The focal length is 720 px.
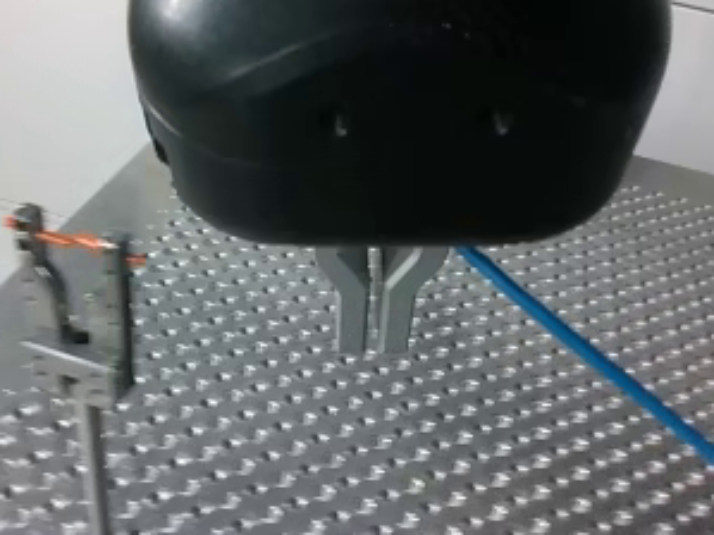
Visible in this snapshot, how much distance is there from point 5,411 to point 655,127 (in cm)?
102.6

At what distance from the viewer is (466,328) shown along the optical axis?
0.454 m

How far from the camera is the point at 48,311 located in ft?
0.703

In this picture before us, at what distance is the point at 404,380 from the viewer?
1.338 feet

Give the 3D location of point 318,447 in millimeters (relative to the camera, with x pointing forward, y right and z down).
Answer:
(361, -19, 91)

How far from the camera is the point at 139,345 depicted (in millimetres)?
395

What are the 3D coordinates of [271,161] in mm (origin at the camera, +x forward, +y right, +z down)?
(84, -10, -12)

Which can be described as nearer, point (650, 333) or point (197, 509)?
point (197, 509)

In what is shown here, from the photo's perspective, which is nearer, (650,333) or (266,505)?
(266,505)

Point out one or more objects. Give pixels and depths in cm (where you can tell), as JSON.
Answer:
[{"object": "orange strand", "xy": [70, 240]}, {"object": "cable", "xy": [638, 390]}, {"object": "clip", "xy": [82, 333], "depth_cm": 22.5}]

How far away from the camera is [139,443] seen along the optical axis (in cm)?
34.4

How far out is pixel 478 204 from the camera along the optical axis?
0.091m

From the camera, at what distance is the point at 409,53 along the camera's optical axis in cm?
7.5

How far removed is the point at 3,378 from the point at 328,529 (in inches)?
7.13

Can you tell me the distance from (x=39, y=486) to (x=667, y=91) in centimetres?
102.9

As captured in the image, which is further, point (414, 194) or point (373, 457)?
point (373, 457)

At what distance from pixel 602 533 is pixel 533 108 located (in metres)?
0.321

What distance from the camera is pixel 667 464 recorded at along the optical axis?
1.290 feet
